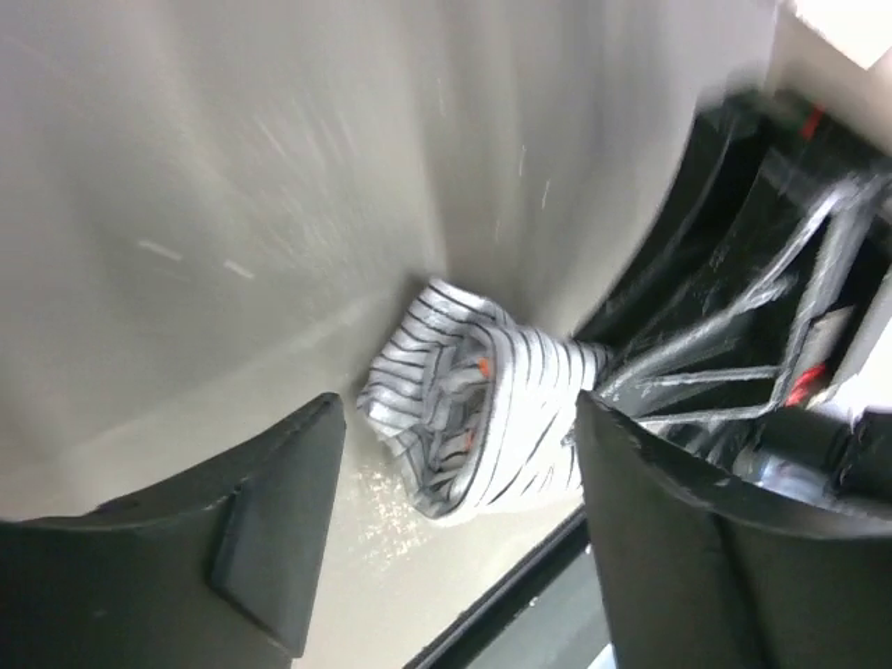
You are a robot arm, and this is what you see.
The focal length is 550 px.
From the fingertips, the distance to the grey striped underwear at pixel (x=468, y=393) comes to 2.0 inches.
